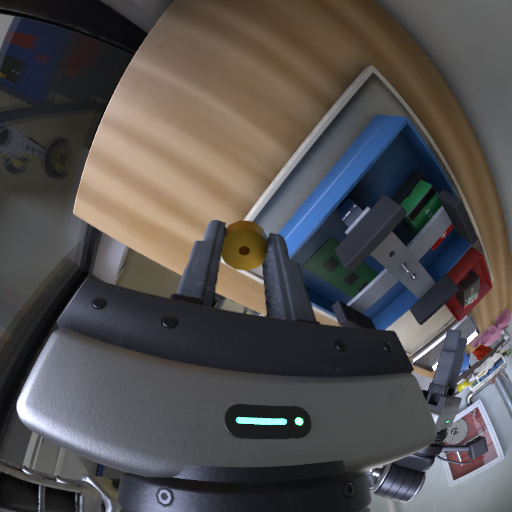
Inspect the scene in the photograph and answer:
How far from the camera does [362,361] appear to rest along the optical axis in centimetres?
6.1

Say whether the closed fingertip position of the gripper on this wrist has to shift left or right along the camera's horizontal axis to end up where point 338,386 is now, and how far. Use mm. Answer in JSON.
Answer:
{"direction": "right", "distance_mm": 29}

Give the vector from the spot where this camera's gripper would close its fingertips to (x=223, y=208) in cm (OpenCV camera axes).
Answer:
(-3.1, -4.7, 12.4)

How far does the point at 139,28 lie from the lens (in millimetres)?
246

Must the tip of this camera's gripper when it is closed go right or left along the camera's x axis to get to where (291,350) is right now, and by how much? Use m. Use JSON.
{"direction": "right", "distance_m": 0.017}

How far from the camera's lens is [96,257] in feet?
2.972

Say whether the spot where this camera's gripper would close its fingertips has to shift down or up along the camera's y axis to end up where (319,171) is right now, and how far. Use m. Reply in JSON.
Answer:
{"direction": "up", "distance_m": 0.085}

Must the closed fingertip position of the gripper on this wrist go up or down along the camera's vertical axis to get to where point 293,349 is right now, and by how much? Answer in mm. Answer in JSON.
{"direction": "down", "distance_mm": 36}

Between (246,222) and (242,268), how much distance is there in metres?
0.029

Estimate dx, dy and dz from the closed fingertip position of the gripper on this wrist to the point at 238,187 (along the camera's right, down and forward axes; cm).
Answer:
(-1.3, -6.9, 11.0)

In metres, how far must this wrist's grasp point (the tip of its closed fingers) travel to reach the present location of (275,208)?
0.130

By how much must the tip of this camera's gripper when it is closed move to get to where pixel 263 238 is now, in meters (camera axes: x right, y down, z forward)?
(0.012, 0.000, -0.015)

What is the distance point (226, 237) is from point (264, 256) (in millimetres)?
26

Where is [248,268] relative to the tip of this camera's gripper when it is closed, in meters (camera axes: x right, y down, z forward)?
(0.003, 0.018, -0.004)

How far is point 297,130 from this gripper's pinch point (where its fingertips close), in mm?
156

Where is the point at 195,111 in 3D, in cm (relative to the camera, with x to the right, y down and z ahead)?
(-6.4, -15.4, 21.2)

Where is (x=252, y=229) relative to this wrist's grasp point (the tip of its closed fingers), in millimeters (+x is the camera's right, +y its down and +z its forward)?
(6, -5, -18)

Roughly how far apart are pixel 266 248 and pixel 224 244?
0.025m

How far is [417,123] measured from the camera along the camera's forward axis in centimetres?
20.2

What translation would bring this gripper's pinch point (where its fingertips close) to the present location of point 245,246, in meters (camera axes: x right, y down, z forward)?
(0.001, 0.004, 0.000)
